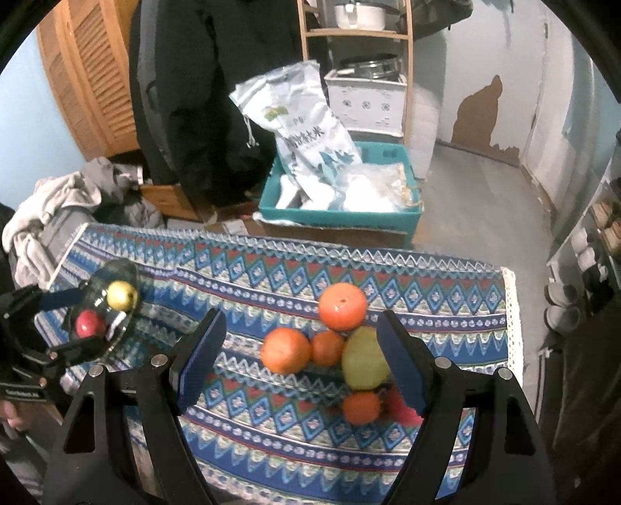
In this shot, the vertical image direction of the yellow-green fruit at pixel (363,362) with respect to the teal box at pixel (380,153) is down.
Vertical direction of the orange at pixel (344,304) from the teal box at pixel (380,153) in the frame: down
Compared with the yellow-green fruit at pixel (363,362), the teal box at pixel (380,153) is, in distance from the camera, farther.
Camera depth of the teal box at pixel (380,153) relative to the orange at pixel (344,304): farther.
